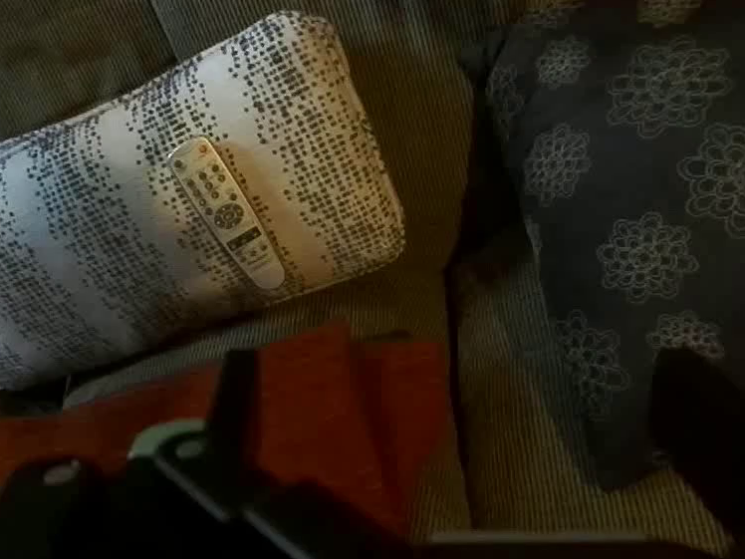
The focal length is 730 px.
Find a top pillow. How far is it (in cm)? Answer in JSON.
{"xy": [722, 96], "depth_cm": 60.0}
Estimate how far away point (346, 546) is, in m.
0.086
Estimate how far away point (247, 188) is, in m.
0.703
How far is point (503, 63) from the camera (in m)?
0.746
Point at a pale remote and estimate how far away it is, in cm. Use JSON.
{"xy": [209, 185], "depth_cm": 69.5}
